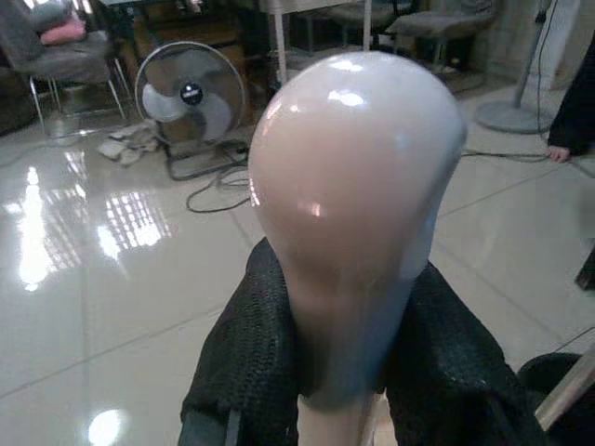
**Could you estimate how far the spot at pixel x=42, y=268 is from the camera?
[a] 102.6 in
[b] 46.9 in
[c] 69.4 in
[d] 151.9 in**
b

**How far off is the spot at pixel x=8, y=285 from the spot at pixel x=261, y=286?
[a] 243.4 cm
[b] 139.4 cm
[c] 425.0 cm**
b

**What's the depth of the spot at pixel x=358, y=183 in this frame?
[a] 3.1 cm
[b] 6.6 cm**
b

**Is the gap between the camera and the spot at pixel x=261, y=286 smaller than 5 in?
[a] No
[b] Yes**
b

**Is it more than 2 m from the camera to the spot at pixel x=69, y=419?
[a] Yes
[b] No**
b

